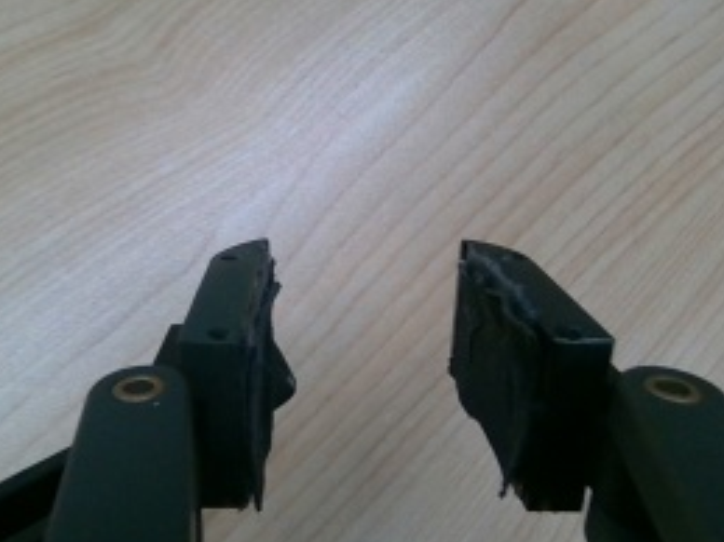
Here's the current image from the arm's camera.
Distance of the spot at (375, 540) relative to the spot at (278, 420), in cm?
3.7

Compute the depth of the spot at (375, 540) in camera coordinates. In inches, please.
5.7

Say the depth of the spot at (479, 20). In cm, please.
19.0

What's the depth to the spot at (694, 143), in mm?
201

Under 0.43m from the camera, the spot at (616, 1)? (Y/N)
Y

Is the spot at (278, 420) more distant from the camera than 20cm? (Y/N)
N

